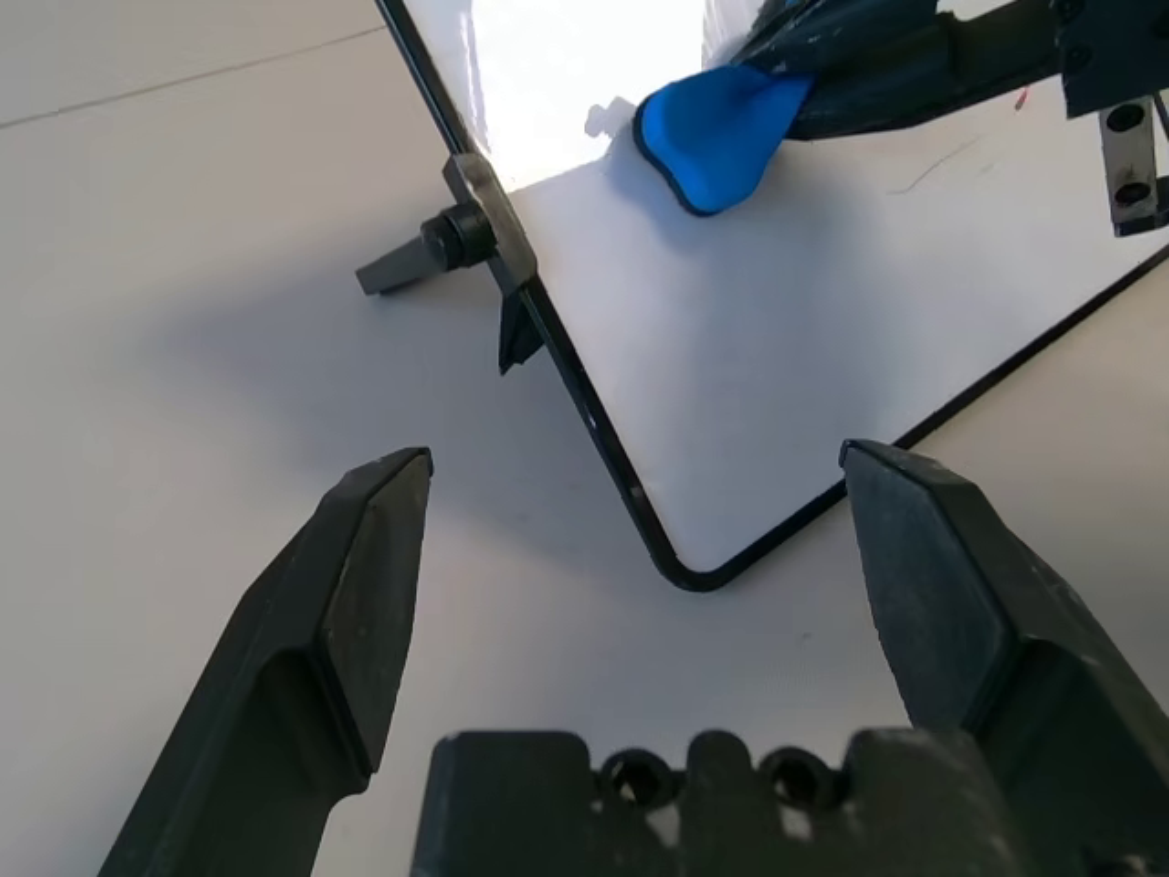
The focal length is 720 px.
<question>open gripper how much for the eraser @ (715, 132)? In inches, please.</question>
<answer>0.7 inches or so.</answer>
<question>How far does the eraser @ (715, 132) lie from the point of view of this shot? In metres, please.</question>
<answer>I'd estimate 0.096 metres.</answer>
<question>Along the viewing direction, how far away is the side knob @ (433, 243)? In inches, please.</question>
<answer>The side knob @ (433, 243) sits about 3.3 inches away.</answer>
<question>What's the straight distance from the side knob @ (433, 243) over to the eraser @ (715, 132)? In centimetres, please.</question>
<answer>I'd say 4.1 centimetres.</answer>
